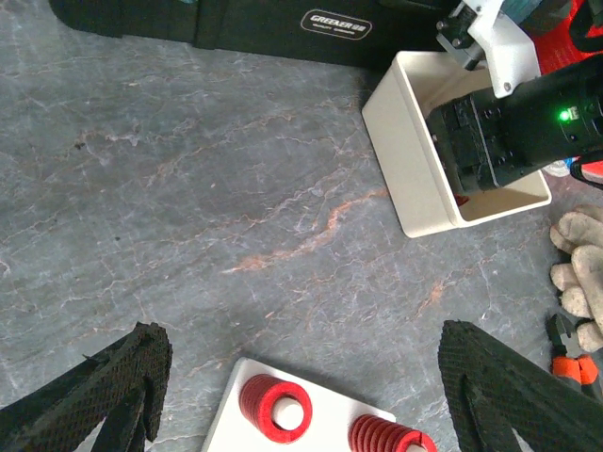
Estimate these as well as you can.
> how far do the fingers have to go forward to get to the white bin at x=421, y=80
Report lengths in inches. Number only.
11.1
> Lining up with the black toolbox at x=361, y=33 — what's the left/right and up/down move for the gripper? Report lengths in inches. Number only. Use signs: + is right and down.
(1.7, -3.5)
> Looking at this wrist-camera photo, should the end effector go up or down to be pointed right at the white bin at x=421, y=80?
up
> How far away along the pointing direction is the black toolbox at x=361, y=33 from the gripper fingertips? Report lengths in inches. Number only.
11.1
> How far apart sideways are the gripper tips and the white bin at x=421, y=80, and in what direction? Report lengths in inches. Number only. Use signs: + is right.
3.9
